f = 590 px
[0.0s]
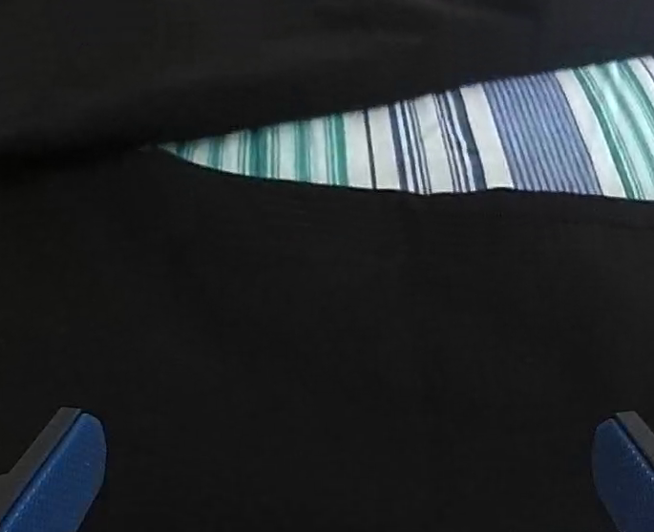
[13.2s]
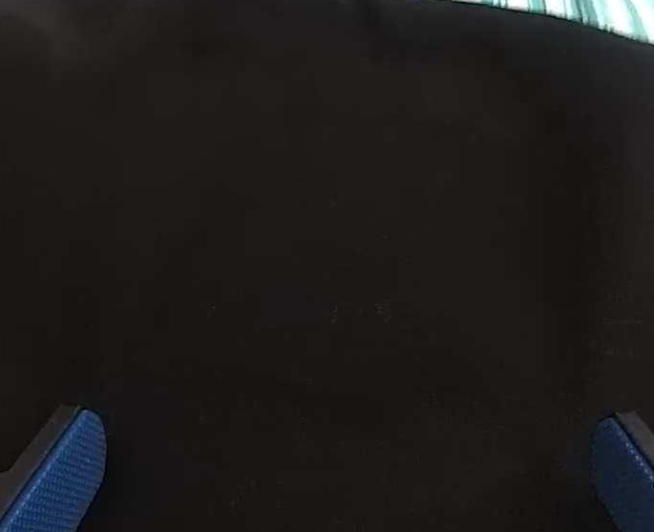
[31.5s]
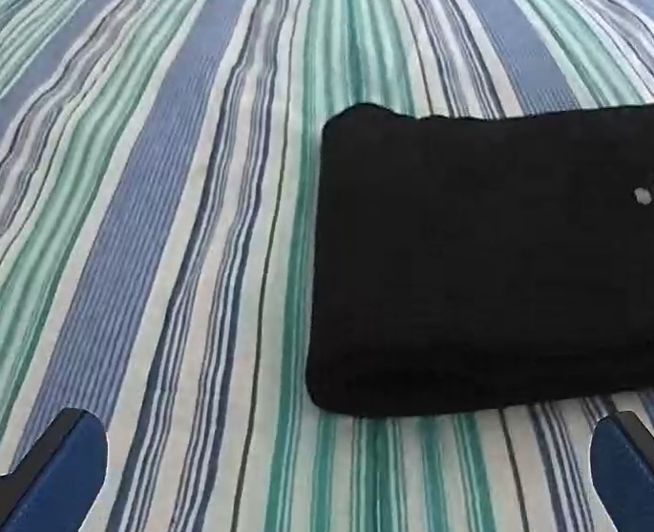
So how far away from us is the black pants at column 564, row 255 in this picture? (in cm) 28.4 centimetres from the camera.
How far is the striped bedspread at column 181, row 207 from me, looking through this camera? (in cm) Estimated at 39.5 centimetres.
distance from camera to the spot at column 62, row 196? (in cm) It's about 41.6 centimetres away.
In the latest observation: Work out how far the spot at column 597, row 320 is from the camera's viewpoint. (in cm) I'd say 25.3 centimetres.
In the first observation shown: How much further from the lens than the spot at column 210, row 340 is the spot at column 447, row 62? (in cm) By about 8.1 centimetres.
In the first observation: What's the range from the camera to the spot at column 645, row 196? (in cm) 29.4 centimetres or so.
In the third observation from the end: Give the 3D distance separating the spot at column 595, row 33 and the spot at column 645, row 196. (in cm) The distance is about 12.8 centimetres.
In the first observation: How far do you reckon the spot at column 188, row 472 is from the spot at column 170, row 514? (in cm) About 2.0 centimetres.
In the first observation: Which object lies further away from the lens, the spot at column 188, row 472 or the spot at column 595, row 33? Farther: the spot at column 595, row 33
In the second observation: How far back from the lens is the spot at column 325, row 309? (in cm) I'd say 13.1 centimetres.
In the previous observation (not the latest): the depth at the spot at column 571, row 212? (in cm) Around 14.5 centimetres.
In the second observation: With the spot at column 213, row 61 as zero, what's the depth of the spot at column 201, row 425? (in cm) About -4.5 centimetres.
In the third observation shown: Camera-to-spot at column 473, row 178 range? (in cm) Its depth is about 34.3 centimetres.
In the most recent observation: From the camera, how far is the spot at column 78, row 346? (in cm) Roughly 31.3 centimetres from the viewpoint.
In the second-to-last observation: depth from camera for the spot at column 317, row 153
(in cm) It's 15.1 centimetres away.
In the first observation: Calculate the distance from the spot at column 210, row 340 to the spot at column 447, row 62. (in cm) About 21.2 centimetres apart.
